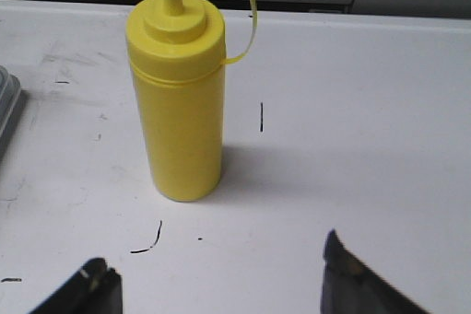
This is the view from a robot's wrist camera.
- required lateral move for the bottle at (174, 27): Left
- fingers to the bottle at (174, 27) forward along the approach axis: 0.170 m
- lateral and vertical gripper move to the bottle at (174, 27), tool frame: Left 0.024 m and up 0.053 m
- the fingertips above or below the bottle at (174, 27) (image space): Below
